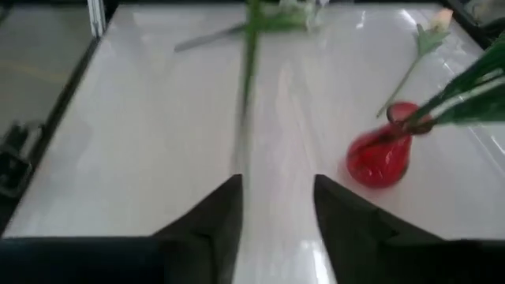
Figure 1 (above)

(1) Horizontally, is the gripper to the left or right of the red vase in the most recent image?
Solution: left
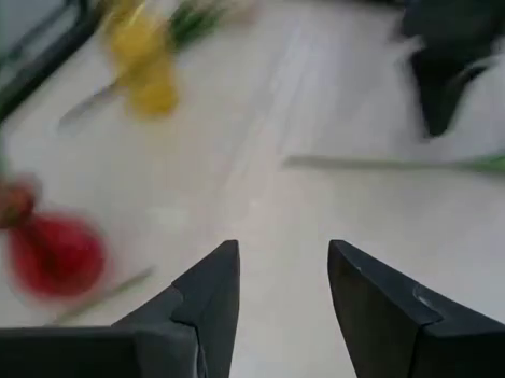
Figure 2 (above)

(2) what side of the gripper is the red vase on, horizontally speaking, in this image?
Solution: left
